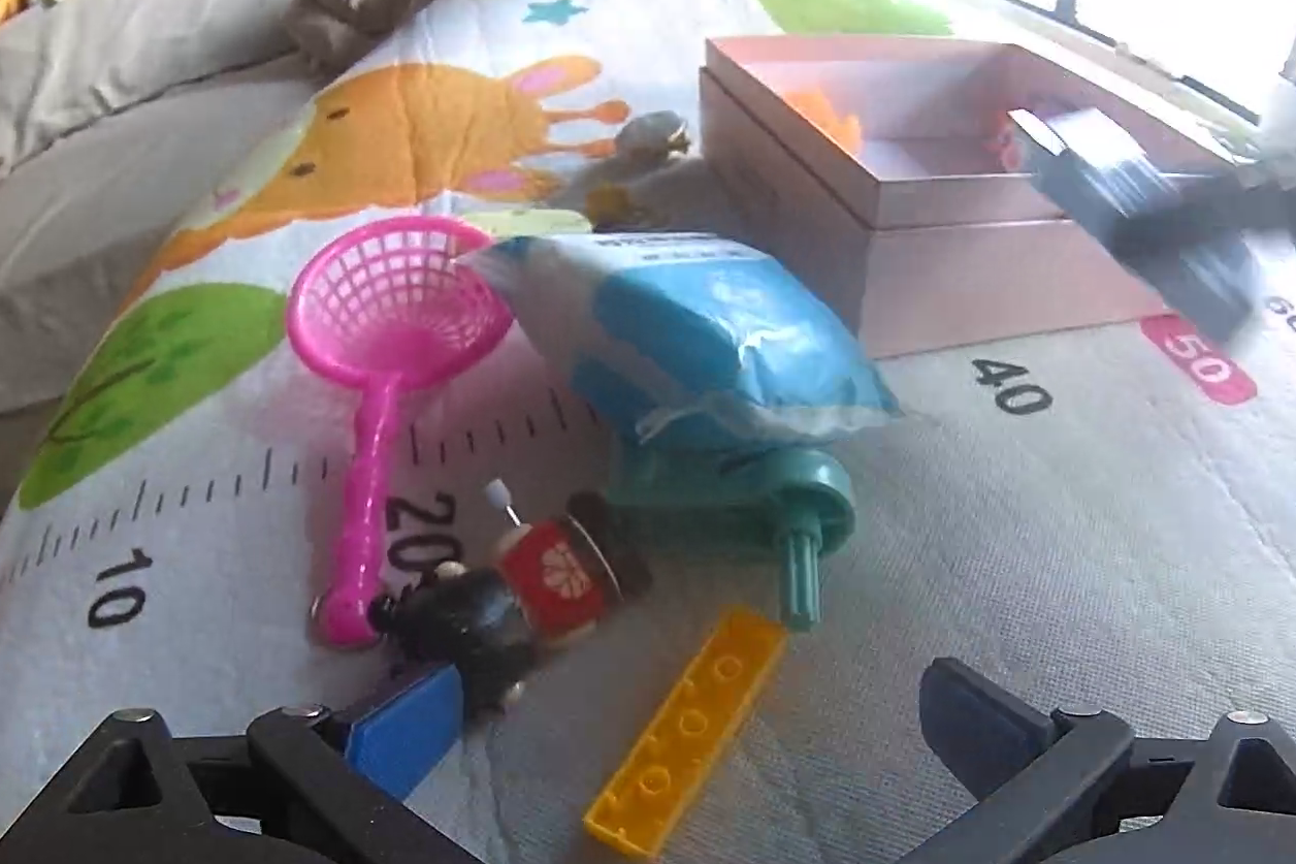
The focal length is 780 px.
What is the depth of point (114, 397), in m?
0.27
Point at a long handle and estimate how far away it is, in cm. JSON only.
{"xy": [395, 314], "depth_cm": 26.0}
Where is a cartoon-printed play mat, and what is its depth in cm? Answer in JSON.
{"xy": [1044, 519], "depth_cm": 21.5}
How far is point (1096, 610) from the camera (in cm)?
19.1
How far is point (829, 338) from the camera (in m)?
0.20
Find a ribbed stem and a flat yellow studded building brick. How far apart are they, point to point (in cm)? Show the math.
Ribbed stem: at (800, 576), depth ≈ 18.2 cm
Flat yellow studded building brick: at (685, 725), depth ≈ 16.3 cm
Offset across the image ≈ 4.1 cm
Depth offset = 18.2 - 16.3 = 1.9 cm
Distance = √(offset across the image² + depth offset²) = √(4.1² + 1.9²) = 4.5 cm
